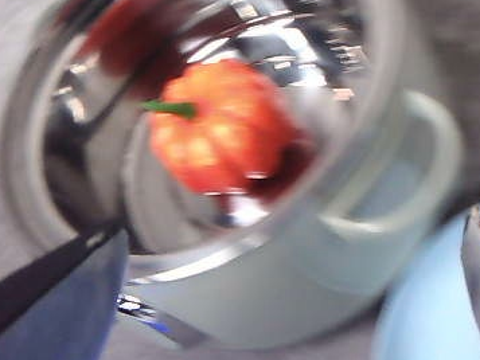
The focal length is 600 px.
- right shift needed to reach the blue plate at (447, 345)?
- yes
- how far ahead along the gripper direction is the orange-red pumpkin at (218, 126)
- about 195 millimeters
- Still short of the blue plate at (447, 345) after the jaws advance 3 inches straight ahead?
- yes
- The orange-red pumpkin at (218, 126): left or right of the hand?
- left
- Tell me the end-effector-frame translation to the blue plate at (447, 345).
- 81 millimeters right; 160 millimeters down; 143 millimeters forward
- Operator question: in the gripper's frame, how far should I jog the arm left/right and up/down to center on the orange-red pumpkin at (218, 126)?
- 42 millimeters left; 55 millimeters down
